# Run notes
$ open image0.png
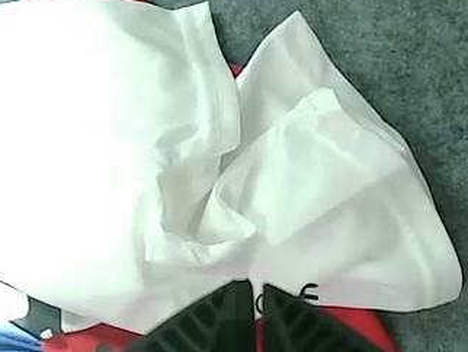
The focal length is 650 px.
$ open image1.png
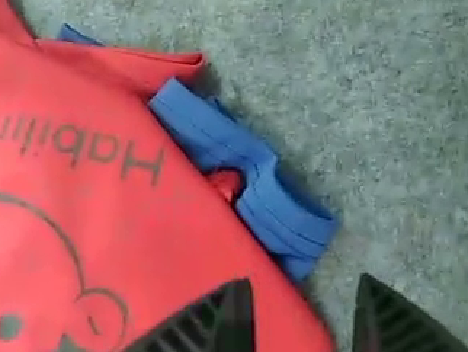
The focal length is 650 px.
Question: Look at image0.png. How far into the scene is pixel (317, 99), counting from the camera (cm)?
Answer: 28.6

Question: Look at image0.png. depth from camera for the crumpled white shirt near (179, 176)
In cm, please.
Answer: 27.3

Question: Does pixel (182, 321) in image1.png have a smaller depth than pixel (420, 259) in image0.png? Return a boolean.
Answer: true

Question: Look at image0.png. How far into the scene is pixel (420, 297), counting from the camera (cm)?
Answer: 28.0

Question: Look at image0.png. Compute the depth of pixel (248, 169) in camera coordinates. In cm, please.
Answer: 28.7

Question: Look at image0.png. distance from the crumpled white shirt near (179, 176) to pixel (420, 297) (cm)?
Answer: 11.7

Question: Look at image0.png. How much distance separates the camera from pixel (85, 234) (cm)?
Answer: 27.4

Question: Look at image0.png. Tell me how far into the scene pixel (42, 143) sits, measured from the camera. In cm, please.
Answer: 29.5

